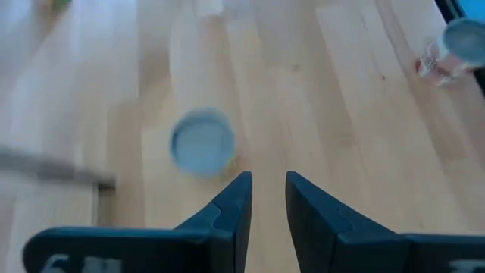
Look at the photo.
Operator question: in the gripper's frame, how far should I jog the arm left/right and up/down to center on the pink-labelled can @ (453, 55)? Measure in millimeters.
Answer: right by 238 millimeters, then up by 50 millimeters
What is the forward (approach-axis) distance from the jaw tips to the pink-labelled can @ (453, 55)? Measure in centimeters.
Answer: 21.0 centimeters
